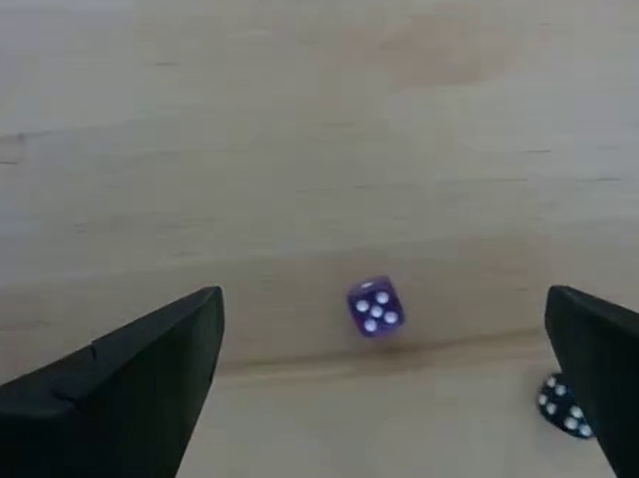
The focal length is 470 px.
gripper lateral delta to the small purple die (mm; count right as positive):
-2
tool tip to the small purple die along axis (mm):
20
